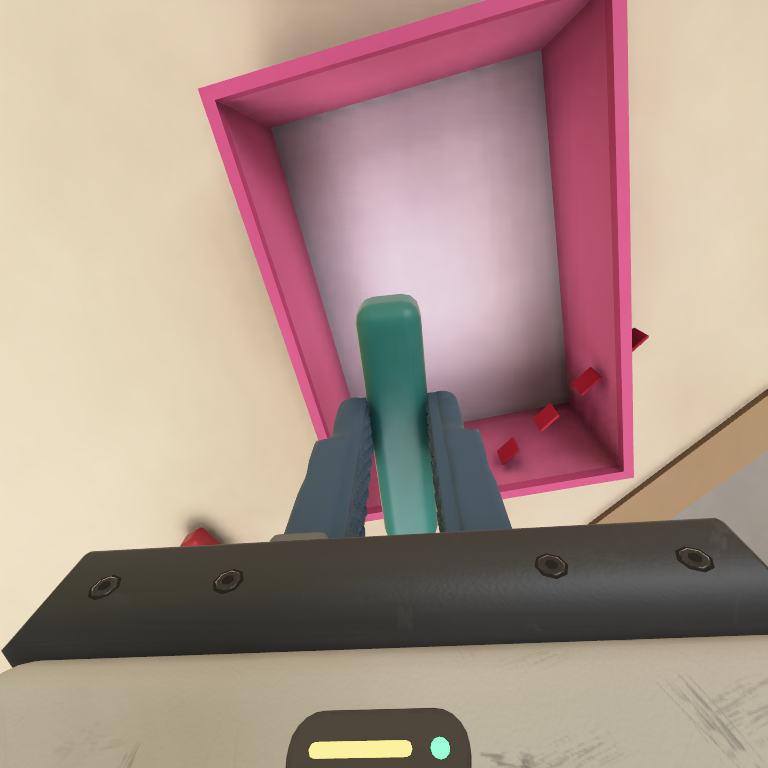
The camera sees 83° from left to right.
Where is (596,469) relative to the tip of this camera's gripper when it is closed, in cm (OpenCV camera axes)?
(11.1, 3.4, 7.5)

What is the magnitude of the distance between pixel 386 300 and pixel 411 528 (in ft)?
0.296

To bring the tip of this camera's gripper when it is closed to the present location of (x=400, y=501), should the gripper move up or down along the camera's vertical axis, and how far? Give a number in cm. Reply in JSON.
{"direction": "down", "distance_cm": 3.3}

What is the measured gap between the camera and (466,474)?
0.109 meters

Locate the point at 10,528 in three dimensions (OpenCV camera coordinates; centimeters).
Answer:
(-32.9, 12.7, 38.3)

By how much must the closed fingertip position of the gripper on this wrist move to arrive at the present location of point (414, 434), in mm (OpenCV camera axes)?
(5, 5, -8)

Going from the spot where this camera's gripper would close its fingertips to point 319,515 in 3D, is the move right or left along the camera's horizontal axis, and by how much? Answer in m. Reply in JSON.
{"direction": "left", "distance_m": 0.021}

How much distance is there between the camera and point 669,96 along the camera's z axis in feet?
0.786

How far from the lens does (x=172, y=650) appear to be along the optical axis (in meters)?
0.060

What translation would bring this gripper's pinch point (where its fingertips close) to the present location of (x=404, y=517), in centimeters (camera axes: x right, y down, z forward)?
(0.2, 4.0, 0.7)

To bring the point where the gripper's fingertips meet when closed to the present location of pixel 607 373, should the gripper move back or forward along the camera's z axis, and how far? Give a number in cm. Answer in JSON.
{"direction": "forward", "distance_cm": 6.7}

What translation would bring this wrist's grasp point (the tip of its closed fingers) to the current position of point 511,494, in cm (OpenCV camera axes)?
(6.5, 4.8, 7.7)

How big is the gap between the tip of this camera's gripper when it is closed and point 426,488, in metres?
0.029

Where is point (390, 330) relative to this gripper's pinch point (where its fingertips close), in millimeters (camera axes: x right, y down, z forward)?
(-4, -30, -23)

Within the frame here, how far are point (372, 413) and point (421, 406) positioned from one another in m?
0.018

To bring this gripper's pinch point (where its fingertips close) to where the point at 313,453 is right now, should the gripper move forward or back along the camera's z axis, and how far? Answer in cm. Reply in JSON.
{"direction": "back", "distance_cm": 3.7}

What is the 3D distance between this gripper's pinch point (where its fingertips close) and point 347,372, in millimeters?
149

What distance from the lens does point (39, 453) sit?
0.350m

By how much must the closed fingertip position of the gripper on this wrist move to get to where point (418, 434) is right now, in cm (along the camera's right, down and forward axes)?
(0.7, 0.5, -0.7)

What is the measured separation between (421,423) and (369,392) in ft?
0.071
